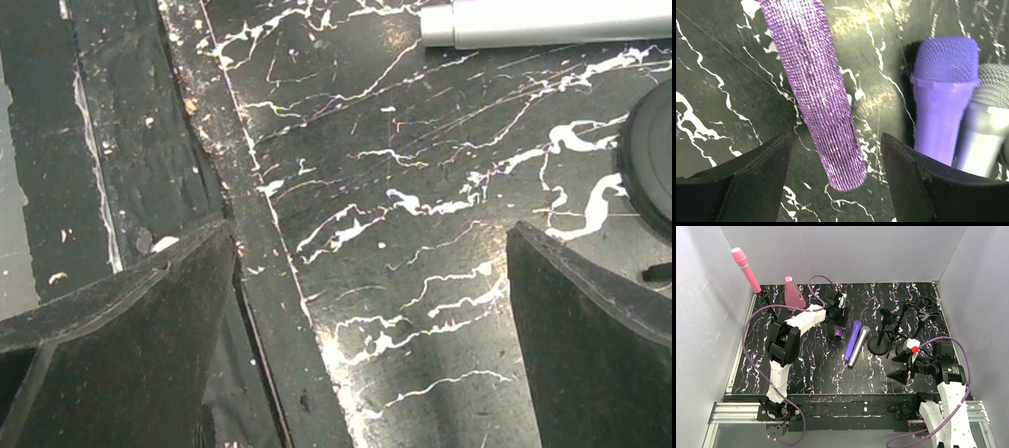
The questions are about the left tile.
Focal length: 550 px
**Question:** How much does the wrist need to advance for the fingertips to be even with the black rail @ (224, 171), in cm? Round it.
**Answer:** 15 centimetres ahead.

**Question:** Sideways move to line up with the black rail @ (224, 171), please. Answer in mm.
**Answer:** Just about 94 millimetres to the left.

